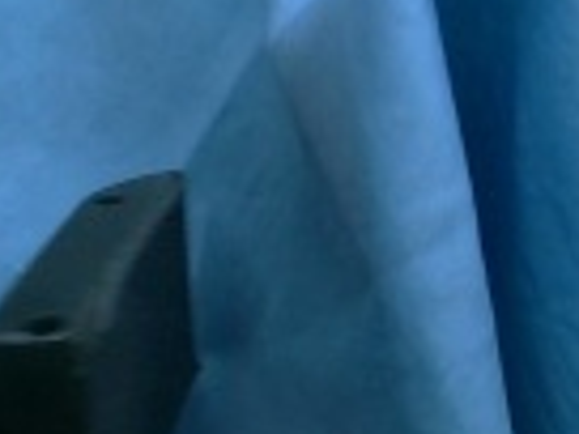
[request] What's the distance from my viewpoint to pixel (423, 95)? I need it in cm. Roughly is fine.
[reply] Close to 6 centimeters.
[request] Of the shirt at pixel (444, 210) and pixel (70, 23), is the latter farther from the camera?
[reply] yes
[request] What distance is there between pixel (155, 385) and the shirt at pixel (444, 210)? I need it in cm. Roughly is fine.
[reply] Just about 3 centimeters.
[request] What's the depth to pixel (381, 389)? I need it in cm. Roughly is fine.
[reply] About 7 centimeters.
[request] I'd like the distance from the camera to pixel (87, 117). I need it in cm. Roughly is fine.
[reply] Pixel (87, 117) sits about 10 centimeters away.
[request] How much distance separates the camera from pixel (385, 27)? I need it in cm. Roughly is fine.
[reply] It's 6 centimeters away.
